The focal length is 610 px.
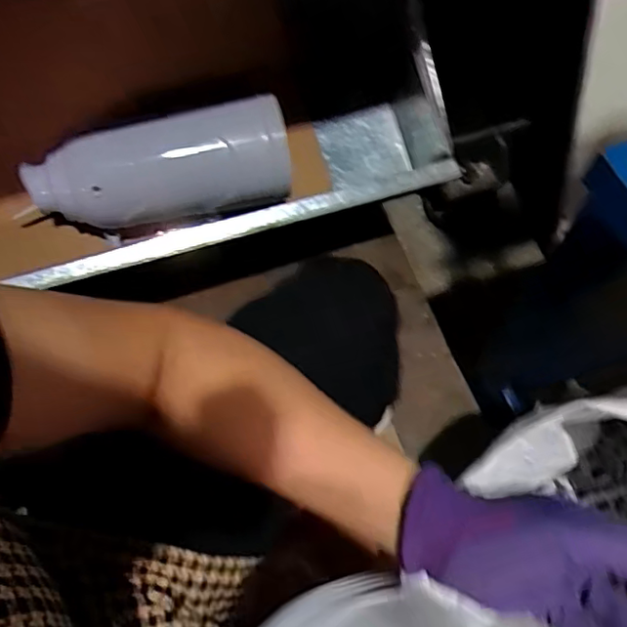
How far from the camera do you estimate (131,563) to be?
44.1 centimetres

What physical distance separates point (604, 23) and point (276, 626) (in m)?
1.00

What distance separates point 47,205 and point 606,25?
883 mm

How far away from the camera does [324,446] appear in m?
0.39

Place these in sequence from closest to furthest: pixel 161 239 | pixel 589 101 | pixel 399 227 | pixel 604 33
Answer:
pixel 161 239 < pixel 604 33 < pixel 589 101 < pixel 399 227

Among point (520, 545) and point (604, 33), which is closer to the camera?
point (520, 545)

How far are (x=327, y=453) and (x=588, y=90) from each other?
0.94m

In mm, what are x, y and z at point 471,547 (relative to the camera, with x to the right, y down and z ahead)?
(90, 133, 346)

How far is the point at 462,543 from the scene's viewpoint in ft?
1.14

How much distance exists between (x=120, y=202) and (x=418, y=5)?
0.50 metres

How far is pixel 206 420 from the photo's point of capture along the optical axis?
0.41 meters

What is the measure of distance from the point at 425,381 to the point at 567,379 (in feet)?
0.71

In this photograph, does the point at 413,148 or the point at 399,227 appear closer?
the point at 413,148

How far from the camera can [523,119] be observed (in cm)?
118.7

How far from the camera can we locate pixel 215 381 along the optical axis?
40.0 centimetres

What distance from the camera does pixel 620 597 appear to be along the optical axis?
0.38 m

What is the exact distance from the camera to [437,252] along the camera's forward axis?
1.27 metres

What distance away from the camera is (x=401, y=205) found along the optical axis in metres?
1.26

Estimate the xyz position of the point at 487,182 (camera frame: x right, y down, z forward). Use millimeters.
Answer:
(357, -269, 1241)

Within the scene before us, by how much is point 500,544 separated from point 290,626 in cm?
12.4

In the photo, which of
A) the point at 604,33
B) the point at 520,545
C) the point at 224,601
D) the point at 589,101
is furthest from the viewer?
the point at 589,101

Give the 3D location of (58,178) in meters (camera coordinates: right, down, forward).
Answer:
(-0.324, -0.171, 0.769)

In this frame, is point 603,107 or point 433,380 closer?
point 433,380
